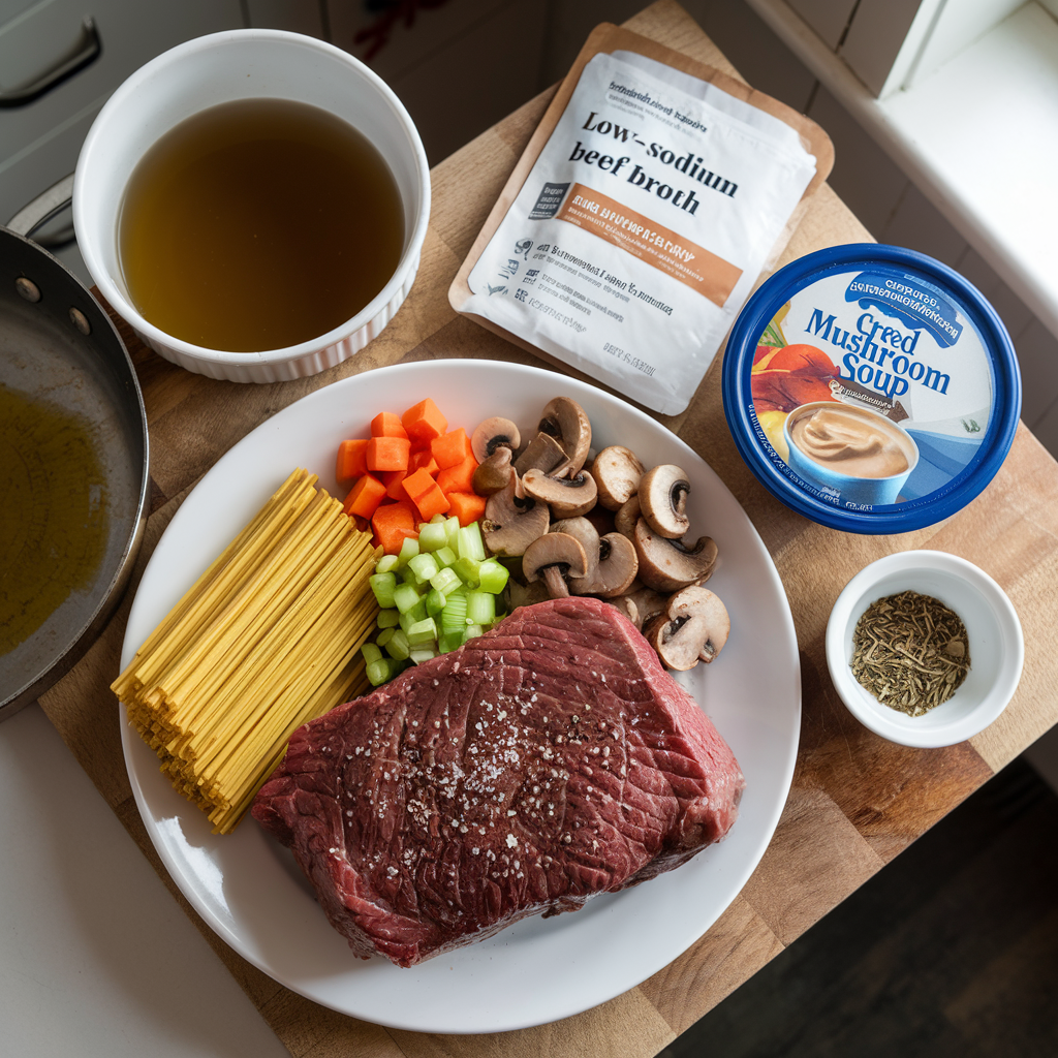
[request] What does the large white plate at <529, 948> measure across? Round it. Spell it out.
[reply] twenty-seven centimetres
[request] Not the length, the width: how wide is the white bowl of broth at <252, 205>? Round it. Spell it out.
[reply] fourteen centimetres
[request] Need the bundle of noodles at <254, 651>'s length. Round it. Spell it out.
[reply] thirteen centimetres
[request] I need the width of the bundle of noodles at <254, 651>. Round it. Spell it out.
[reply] eight centimetres
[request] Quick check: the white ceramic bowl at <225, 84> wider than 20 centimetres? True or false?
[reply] false
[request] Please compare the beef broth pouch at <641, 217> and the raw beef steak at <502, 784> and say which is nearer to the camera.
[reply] the raw beef steak
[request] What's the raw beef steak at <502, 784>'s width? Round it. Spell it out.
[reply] ten centimetres
